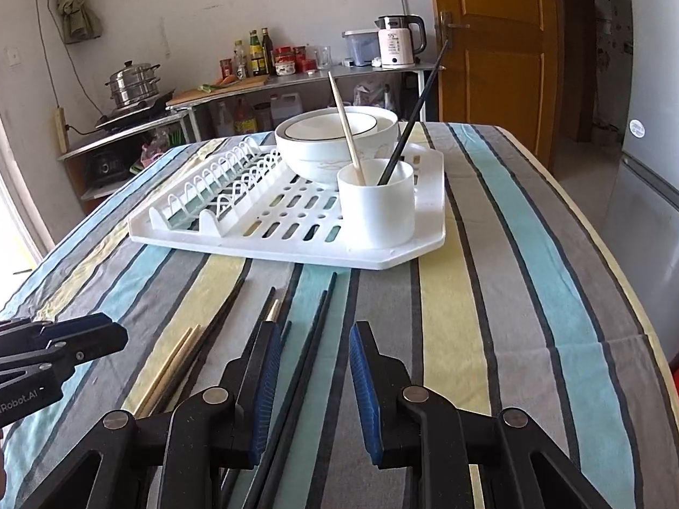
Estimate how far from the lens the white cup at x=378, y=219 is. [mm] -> 274mm
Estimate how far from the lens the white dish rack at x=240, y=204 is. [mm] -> 378mm
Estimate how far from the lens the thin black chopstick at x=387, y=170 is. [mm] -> 299mm
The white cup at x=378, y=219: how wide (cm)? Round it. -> 6cm
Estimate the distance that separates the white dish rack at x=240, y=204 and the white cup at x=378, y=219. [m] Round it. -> 0.18m
